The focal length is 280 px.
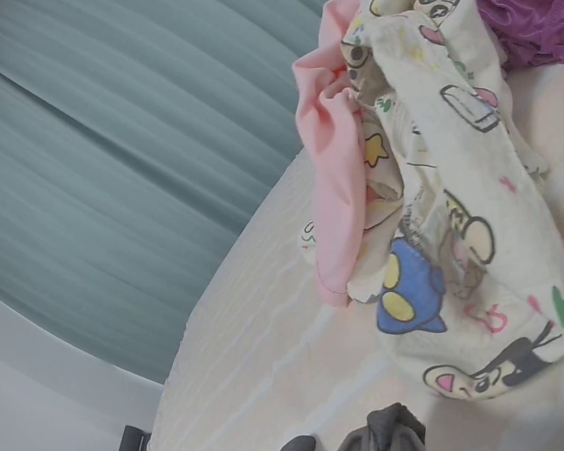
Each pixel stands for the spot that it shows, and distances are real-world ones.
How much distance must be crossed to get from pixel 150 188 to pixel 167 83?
1.802 ft

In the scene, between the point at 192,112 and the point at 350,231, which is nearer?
the point at 350,231

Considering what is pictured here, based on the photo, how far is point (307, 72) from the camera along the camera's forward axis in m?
0.176

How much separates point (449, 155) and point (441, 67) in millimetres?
67

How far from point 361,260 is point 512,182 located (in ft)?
0.364

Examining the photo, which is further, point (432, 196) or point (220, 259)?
point (220, 259)

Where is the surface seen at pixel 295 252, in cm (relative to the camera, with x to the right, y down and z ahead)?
(1.7, 3.6, 38.4)

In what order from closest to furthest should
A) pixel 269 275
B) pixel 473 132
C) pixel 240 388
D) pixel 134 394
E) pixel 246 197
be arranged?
pixel 473 132 < pixel 240 388 < pixel 269 275 < pixel 246 197 < pixel 134 394

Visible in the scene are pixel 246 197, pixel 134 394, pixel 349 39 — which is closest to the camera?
pixel 349 39

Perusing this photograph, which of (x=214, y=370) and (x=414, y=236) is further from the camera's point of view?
(x=214, y=370)

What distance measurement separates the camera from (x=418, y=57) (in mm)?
111

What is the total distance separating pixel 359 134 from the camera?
15.6 cm

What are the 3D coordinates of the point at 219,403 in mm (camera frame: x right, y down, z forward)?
(-101, 237, 350)

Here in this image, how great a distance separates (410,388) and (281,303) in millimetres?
229

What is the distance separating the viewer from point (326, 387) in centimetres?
16.4

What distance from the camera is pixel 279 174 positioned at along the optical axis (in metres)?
1.527

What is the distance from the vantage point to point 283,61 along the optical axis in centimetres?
131.5

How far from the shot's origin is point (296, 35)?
1268 mm

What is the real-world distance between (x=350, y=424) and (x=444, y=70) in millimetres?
186

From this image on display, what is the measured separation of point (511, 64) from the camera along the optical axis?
0.173 m

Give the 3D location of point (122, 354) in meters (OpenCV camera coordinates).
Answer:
(-1.399, 0.977, 2.154)

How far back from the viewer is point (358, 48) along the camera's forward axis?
0.151 meters

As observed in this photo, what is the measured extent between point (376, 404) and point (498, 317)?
0.253 ft
